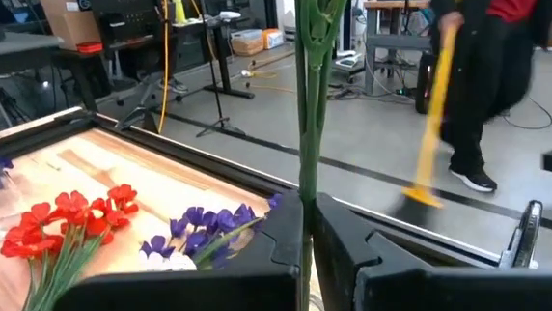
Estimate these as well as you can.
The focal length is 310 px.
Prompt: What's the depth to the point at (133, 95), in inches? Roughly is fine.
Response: 131 inches

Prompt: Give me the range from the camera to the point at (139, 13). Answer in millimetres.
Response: 2143 millimetres

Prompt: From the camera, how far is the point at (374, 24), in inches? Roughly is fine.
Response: 112 inches

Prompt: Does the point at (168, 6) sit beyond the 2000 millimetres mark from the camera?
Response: Yes

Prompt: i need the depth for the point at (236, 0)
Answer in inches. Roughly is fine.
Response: 191 inches

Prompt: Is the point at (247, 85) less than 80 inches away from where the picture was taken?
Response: No

